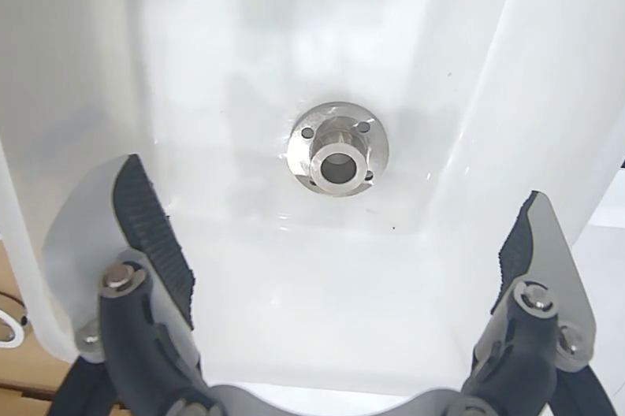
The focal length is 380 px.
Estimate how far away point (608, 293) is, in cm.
116.1
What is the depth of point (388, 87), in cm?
19.8
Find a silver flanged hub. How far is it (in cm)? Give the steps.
Pixel: (336, 151)
Opposite edges: (289, 137), (387, 160)
Size in pixels = √((387 − 289)² + (160 − 137)²) = 101 px
Physical size ≈ 5.5 cm
Depth = focal length × physical size / size in pixels = 380 × 5.5 / 101 = 20.7 cm
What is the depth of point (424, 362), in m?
0.176
